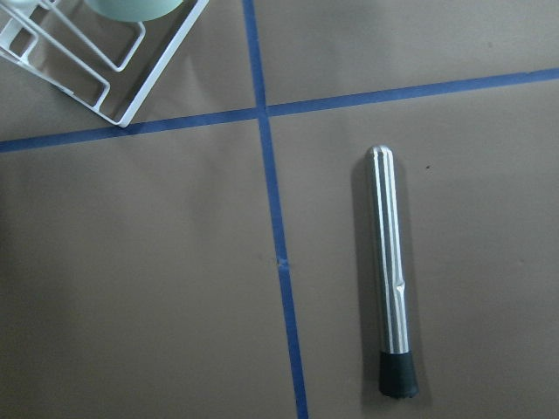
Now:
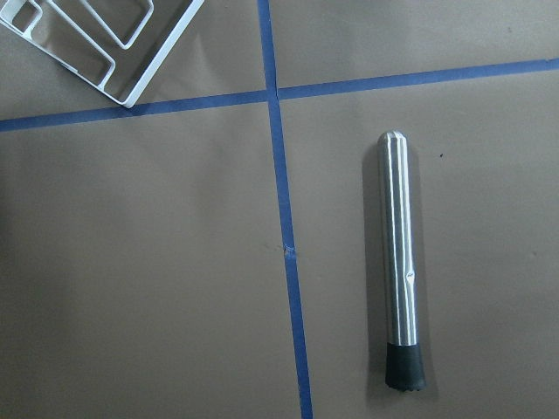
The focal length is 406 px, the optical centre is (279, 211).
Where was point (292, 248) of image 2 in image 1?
[285, 260]
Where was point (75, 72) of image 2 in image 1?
[70, 95]
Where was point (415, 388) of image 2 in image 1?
[407, 395]
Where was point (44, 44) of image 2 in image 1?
[40, 67]
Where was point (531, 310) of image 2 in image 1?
[519, 316]
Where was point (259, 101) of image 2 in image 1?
[250, 118]
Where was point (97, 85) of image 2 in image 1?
[92, 107]
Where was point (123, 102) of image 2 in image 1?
[118, 122]
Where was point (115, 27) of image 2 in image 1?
[108, 50]
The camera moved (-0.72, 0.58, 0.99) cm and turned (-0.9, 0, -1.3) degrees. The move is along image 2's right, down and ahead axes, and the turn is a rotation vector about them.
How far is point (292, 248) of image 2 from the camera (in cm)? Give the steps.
Same point in image 1: (285, 260)
Lens distortion: small
Without the rotation = (285, 260) rotated by (0.9, 0, 1.3) degrees = (284, 254)
Disparity in x = 284 - 292 = -8 px, too small to triangulate
Estimated depth ≈ 34.6 cm
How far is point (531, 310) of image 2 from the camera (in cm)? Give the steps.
Same point in image 1: (519, 316)
Lens distortion: small
Without the rotation = (519, 316) rotated by (0.9, 0, 1.3) degrees = (516, 315)
Disparity in x = 516 - 531 = -15 px
Pixels from centre = 516 - 279 = 237 px
Depth = (focal length * move right - pixels from centre * move ahead) / disparity = (406 * (-0.72) - 237 * 0.99) / (-15) = (-292.32 - 234.63) / (-15) = -526.95 / (-15) = 35.1 cm
